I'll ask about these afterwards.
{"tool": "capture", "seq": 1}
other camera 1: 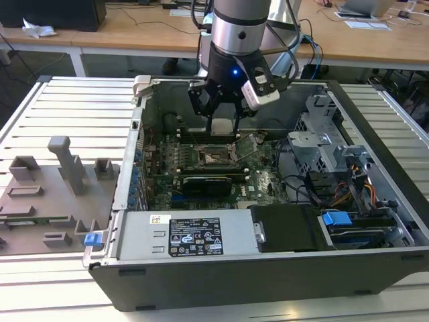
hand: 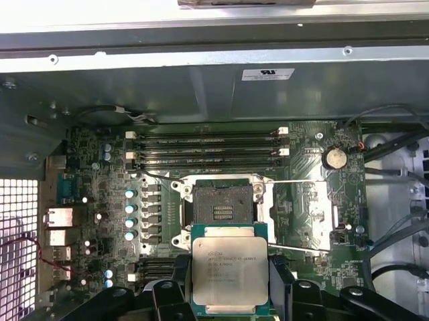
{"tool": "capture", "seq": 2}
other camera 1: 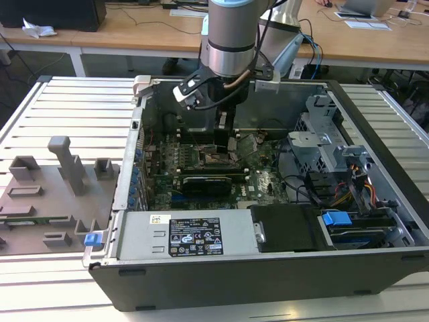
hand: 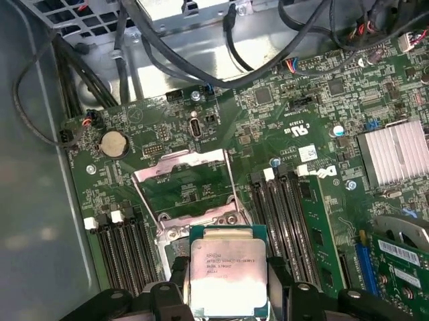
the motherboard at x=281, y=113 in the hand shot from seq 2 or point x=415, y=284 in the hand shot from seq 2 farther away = motherboard at x=281, y=113 in the hand shot from seq 2
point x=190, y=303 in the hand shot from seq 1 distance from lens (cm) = 14.8
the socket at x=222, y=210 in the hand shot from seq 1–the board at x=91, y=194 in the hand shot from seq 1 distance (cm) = 13.5
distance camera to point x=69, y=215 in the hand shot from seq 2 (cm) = 19.8
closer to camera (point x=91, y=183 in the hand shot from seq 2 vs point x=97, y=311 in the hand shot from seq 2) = point x=97, y=311 in the hand shot from seq 2
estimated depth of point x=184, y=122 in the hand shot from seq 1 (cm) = 27.1
